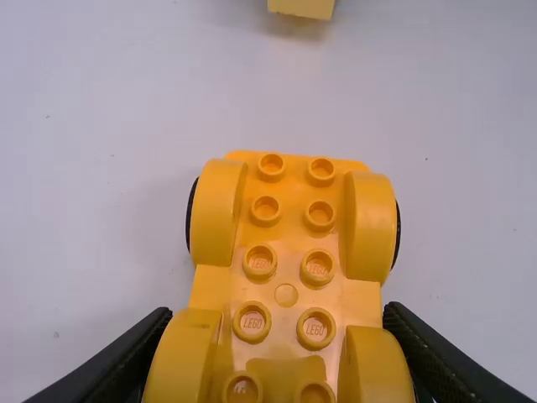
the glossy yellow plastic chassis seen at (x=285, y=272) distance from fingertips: 1.9 centimeters
